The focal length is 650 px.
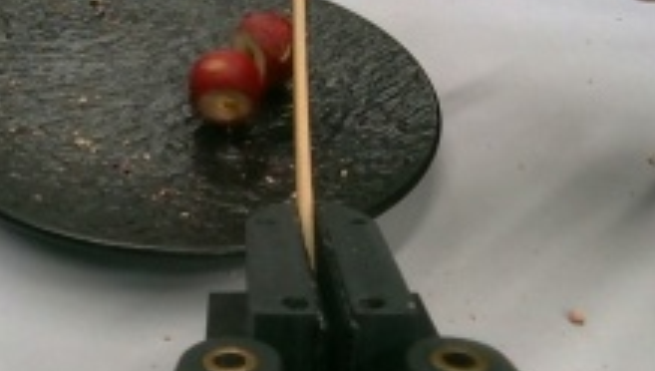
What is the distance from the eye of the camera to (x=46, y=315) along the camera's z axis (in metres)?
0.182

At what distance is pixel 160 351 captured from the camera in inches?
7.09

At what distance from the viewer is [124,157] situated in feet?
0.754

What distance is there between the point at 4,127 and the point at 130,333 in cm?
9.7

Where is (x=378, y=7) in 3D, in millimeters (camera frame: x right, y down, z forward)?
(28, -105, 396)

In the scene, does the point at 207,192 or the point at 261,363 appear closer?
the point at 261,363

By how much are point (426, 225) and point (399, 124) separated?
0.043 meters

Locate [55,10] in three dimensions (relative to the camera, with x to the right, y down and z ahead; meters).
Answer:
(-0.126, -0.082, 0.290)

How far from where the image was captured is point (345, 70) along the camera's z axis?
297mm

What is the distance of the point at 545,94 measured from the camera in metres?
0.344

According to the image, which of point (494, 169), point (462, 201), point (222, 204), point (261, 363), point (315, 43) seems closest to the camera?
point (261, 363)

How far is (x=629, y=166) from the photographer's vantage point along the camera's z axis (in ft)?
0.993

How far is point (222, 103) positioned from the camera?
9.71 inches

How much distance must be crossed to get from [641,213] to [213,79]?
177mm

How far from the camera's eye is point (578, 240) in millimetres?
255

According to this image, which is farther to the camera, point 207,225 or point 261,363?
point 207,225

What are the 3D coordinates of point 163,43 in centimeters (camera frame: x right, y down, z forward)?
(-7.6, -6.6, 29.6)

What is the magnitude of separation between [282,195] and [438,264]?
0.059 metres

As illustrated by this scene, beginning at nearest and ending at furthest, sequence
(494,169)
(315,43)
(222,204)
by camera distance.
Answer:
(222,204)
(494,169)
(315,43)

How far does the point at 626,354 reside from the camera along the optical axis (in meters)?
0.214

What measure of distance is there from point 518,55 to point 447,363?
32.8cm

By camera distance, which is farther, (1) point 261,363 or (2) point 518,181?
(2) point 518,181
